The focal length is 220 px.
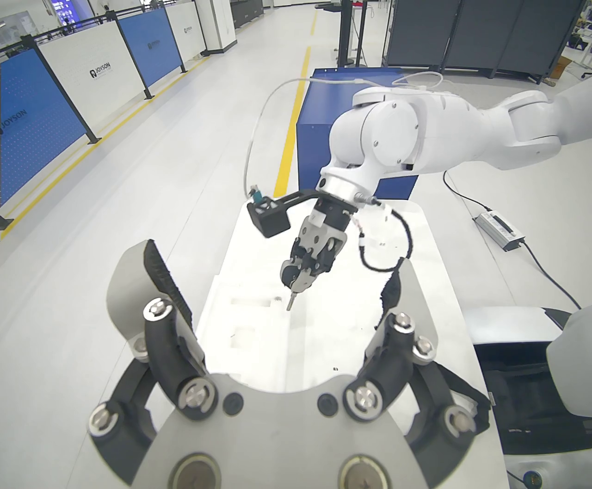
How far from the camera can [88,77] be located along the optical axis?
8.065 ft

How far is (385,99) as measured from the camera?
0.26m

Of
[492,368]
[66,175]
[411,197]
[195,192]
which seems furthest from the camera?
[66,175]

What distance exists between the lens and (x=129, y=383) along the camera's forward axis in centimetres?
7.5

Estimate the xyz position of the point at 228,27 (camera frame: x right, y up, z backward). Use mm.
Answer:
(-1285, 5172, -4859)

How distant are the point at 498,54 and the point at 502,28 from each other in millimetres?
342

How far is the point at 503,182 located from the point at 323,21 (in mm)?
6928

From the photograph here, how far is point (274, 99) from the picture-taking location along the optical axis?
113.80 inches

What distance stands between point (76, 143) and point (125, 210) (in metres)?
1.86

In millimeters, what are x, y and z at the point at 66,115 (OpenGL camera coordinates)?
(-2464, 1511, -2294)

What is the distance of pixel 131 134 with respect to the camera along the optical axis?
2.68m

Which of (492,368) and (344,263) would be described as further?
(492,368)

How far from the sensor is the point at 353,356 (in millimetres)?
452

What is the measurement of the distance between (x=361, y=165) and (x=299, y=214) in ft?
1.51

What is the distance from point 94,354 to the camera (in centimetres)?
108.2

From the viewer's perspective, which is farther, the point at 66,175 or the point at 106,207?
the point at 66,175

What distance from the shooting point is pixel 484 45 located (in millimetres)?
2705

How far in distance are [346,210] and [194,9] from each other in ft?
21.44

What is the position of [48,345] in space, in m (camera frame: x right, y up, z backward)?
(-1.306, -0.540, -1.122)

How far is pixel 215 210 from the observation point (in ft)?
5.49

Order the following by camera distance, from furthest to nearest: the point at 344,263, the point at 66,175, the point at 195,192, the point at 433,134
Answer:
the point at 66,175 > the point at 195,192 > the point at 344,263 > the point at 433,134

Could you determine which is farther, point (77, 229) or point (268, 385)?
point (77, 229)

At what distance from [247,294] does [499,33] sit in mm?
4720
